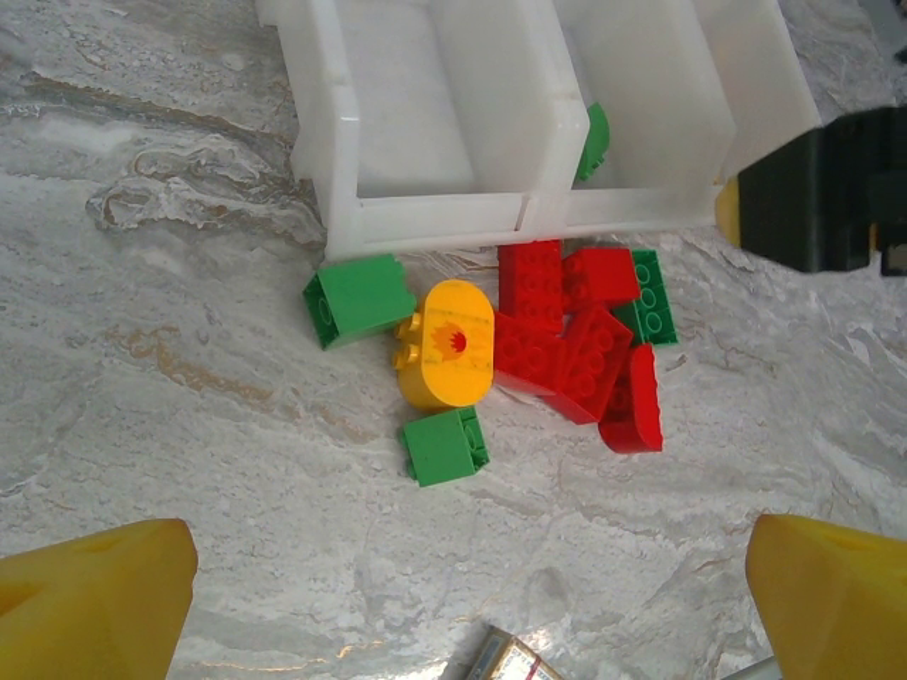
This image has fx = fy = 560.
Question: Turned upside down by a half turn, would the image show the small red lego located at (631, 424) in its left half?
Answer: Yes

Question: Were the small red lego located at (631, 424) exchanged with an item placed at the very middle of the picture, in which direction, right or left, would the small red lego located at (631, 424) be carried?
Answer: Left

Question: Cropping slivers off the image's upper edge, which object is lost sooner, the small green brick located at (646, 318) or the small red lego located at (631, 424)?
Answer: The small green brick

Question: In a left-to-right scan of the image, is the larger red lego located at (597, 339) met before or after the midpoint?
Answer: After

